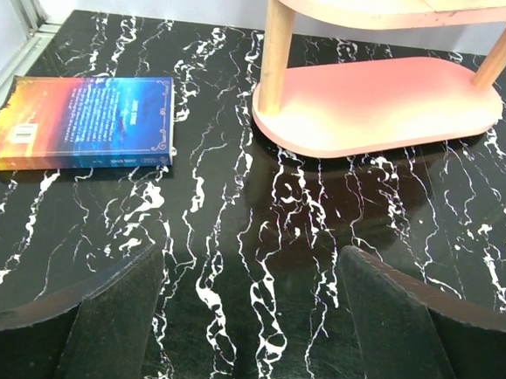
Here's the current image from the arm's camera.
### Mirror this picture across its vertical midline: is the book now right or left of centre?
Right

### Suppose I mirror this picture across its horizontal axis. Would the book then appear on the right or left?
Left

